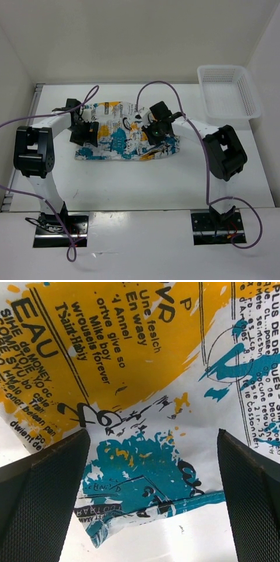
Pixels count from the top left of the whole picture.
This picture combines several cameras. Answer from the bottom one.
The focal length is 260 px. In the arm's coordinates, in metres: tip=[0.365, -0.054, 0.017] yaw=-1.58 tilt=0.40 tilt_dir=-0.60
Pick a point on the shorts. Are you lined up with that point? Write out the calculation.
Shorts: at (168, 342)
Where the gripper would land: (149, 427)
Error right in the image ≈ 0.011 m
Error up in the image ≈ 0.051 m
Image right, in the arm's axes = (cos(yaw), sin(yaw)) = (cos(-1.58), sin(-1.58)) = (-0.009, -1.000)
Image up, in the arm's axes = (-sin(yaw), cos(yaw)) = (1.000, -0.009)
Move = error right × image right + error up × image up = 0.011 × (-0.009, -1.000) + 0.051 × (1.000, -0.009) = (0.051, -0.011) m
Goal = tip + move = (0.365, -0.054) + (0.051, -0.011) = (0.416, -0.065) m
Length of the move = √(0.051² + (-0.011)²) = 0.052 m
Lined up (within 0.02 m)? 0.052 ≥ 0.02, so no
